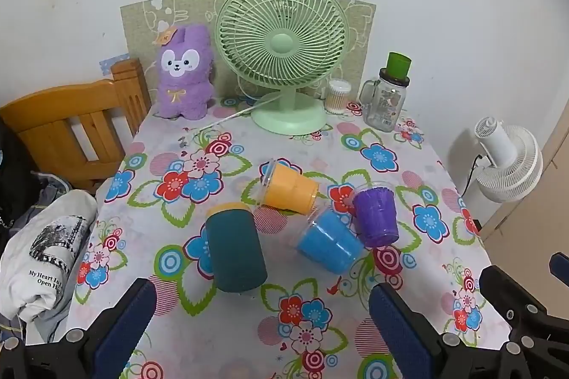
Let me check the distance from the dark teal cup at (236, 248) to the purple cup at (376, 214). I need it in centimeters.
19.7 cm

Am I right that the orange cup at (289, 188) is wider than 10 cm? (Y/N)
N

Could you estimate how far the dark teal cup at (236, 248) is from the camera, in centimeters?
31.1 cm

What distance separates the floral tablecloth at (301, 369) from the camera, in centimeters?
26.4 cm

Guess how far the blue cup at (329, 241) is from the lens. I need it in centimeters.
31.3 cm

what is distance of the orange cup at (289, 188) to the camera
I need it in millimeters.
367 mm

